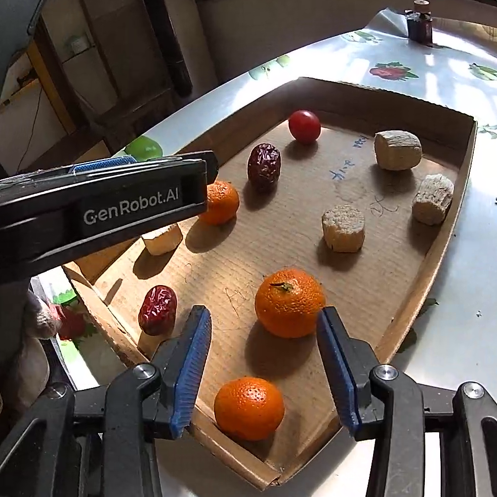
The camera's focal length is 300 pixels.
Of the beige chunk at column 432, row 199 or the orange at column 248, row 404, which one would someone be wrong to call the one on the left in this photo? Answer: the beige chunk
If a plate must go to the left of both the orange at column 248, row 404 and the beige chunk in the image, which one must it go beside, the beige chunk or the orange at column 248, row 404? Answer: the orange
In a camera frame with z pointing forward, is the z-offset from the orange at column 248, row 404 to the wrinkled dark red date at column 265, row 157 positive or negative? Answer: positive
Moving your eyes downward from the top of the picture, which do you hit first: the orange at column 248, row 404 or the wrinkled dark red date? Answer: the wrinkled dark red date
